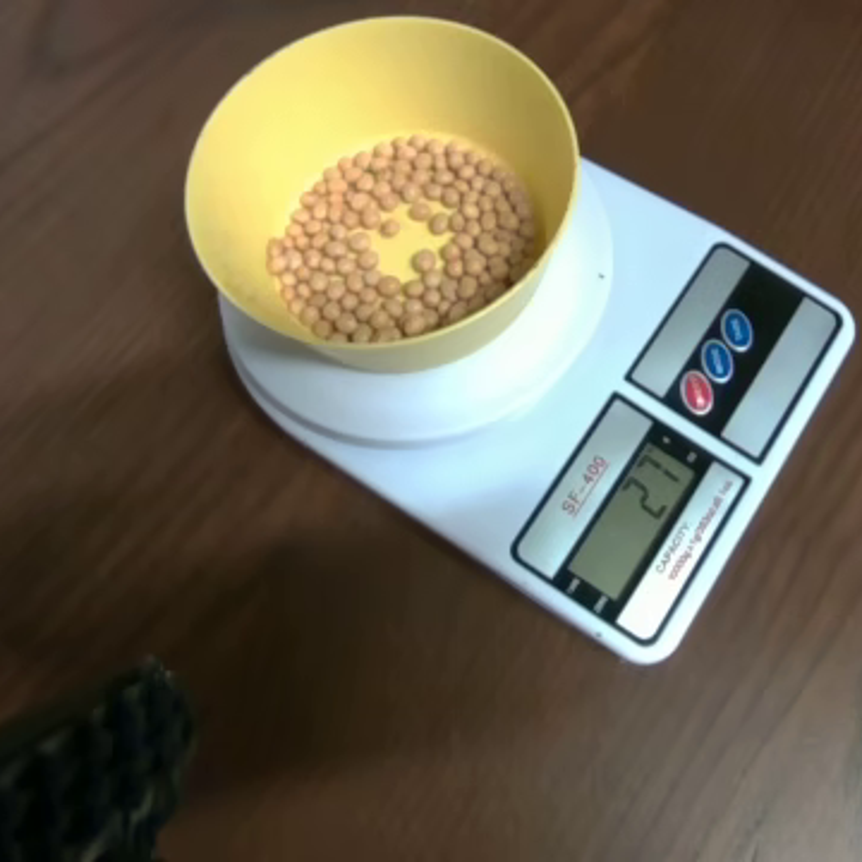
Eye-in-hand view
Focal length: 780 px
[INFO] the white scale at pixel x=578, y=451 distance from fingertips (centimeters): 17.1
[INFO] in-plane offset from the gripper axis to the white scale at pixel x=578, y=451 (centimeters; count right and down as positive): (1.3, 5.0)
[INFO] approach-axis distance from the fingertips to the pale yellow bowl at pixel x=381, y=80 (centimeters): 22.3
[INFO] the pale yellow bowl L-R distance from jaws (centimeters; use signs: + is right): -5.4
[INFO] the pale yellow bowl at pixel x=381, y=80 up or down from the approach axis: up
